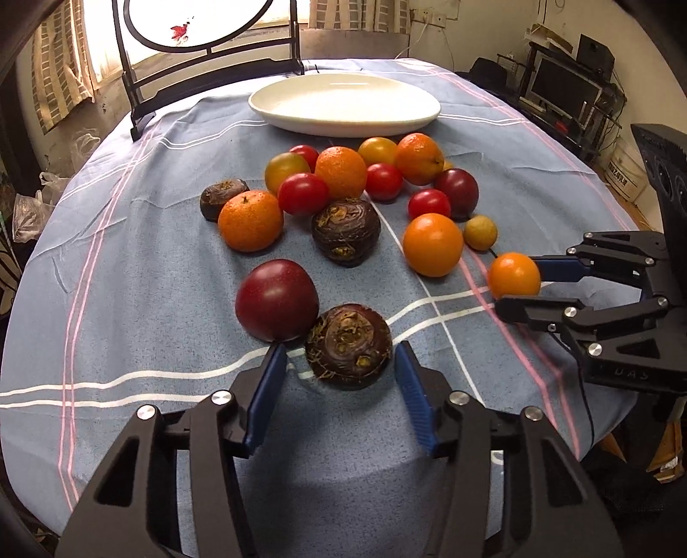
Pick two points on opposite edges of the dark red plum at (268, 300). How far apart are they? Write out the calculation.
Real size ≈ 4.0 cm
Edges: (235, 302), (318, 298)
Size in the image = √((318 - 235)² + (302 - 298)²) = 83 px
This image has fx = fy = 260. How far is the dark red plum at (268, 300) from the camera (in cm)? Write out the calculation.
Depth = focal length · real size / size in the image = 260 · 4.0 / 83 = 12.5 cm
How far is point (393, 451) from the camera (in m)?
0.096
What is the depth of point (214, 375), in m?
0.122
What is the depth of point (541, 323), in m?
0.107
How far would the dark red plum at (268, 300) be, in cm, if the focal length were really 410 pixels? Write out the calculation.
Depth = focal length · real size / size in the image = 410 · 4.0 / 83 = 19.8 cm
